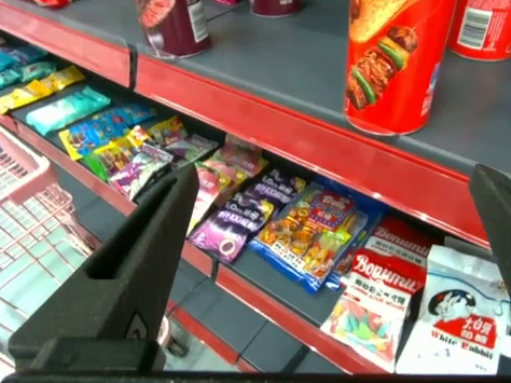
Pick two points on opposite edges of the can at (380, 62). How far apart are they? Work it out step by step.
Actual size ≈ 5.9 cm
Endpoints: (346, 60), (438, 66)
Size in the image = √((438 - 346)² + (66 - 60)²) = 92 px
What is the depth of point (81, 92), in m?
1.13
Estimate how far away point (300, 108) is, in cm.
28.6
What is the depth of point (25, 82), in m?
1.20
